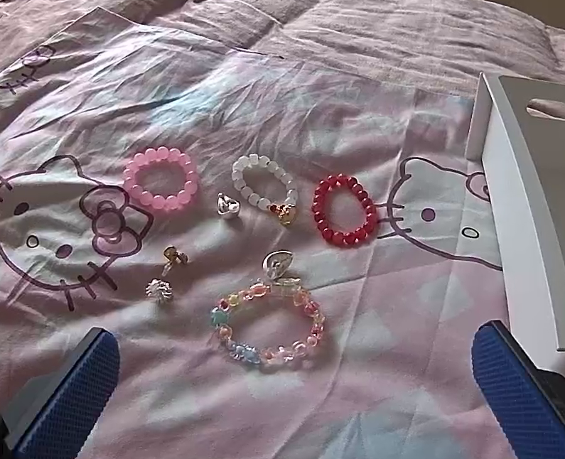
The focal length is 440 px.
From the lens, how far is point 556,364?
182mm

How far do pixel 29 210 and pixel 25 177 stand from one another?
36 mm

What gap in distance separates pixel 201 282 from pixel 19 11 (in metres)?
0.872

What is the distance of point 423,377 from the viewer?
10.52 inches

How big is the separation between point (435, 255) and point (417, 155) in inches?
5.10

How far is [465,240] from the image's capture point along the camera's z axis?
34.6cm

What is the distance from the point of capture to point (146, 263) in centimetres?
33.7

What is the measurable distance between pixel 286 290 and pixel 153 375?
0.384 ft

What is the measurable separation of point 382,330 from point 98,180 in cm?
28.2

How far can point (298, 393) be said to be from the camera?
269 mm

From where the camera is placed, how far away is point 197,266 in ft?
1.122

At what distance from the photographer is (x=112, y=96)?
1.517ft

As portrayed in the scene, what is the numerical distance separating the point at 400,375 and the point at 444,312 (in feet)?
0.202

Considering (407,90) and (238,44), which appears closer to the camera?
(407,90)

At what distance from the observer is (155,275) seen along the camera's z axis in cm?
33.1

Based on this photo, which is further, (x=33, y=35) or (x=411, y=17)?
(x=411, y=17)

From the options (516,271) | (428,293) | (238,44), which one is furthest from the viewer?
(238,44)

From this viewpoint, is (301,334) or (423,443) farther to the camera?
(301,334)

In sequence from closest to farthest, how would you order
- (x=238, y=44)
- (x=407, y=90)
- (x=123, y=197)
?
1. (x=123, y=197)
2. (x=407, y=90)
3. (x=238, y=44)

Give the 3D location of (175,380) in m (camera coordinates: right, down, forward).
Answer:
(-0.072, 0.102, 0.276)

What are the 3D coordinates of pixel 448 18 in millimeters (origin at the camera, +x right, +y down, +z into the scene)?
(313, -395, 714)

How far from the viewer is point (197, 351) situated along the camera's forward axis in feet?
0.964

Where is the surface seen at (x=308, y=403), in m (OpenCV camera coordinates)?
(0.016, 0.111, 0.262)
